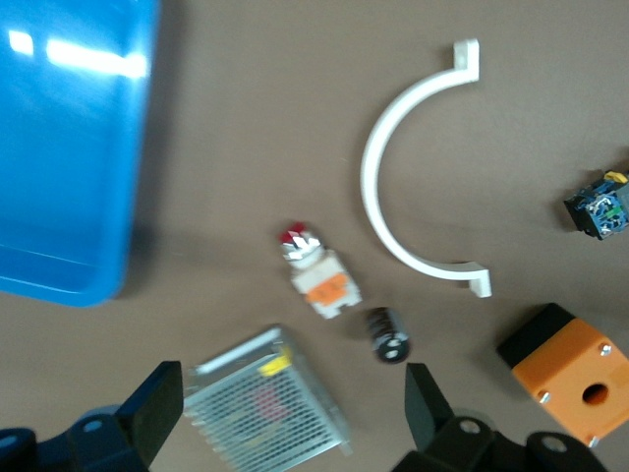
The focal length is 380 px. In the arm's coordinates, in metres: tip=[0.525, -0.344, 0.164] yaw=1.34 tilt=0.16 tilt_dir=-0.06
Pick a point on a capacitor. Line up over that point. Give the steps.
Capacitor: at (389, 338)
Going straight down, the gripper lands at: (299, 276)
Error right in the image ~ 0.068 m
Error up in the image ~ -0.047 m
Image right, in the arm's axes = (cos(yaw), sin(yaw)) = (cos(1.34), sin(1.34)) = (0.229, 0.973)
Image up, in the arm's axes = (-sin(yaw), cos(yaw)) = (-0.973, 0.229)
Move = error right * image right + error up * image up = 0.068 * (0.229, 0.973) + (-0.047) * (-0.973, 0.229) = (0.061, 0.055) m
New position = tip + move = (0.525, -0.344) + (0.061, 0.055) = (0.586, -0.289) m
Distance to move = sqrt(0.061**2 + 0.055**2) = 0.082 m
Lined up before moving (within 0.02 m)? 0.082 >= 0.02, so no
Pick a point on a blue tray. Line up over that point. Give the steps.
Blue tray: at (77, 56)
Going straight down, the gripper lands at: (299, 276)
Error right in the image ~ -0.157 m
Error up in the image ~ 0.167 m
Image right, in the arm's axes = (cos(yaw), sin(yaw)) = (cos(1.34), sin(1.34)) = (0.229, 0.973)
Image up, in the arm's axes = (-sin(yaw), cos(yaw)) = (-0.973, 0.229)
Move = error right * image right + error up * image up = -0.157 * (0.229, 0.973) + 0.167 * (-0.973, 0.229) = (-0.198, -0.115) m
New position = tip + move = (0.525, -0.344) + (-0.198, -0.115) = (0.327, -0.459) m
Distance to move = sqrt((-0.198)**2 + (-0.115)**2) = 0.229 m
Lined up before moving (within 0.02 m)? 0.229 >= 0.02, so no
